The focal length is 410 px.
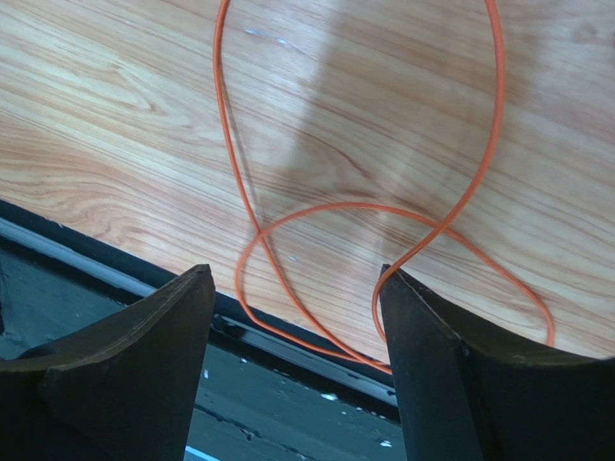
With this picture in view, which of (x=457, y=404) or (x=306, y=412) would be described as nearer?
(x=457, y=404)

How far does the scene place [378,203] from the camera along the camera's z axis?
146 millimetres

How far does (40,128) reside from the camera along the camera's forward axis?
0.17 metres

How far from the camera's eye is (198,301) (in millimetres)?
126

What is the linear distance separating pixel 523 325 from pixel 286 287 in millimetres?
94

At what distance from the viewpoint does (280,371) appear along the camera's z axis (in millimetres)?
216

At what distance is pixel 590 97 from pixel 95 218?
0.19 m

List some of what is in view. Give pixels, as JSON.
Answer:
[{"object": "thin orange-red looped cable", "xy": [356, 206]}]

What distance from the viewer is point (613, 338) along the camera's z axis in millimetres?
151

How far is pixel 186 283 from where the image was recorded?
0.398ft

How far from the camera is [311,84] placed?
0.423 ft

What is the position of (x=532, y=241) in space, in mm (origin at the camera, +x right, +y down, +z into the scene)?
(75, 3, 138)

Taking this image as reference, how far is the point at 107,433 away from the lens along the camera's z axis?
0.07 metres

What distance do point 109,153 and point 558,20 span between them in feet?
0.52

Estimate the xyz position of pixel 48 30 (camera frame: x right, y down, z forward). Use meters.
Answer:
(-0.092, -0.071, 0.142)

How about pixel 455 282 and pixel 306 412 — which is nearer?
pixel 455 282

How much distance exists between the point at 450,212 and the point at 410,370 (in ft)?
0.19

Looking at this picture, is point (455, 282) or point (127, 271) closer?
point (455, 282)
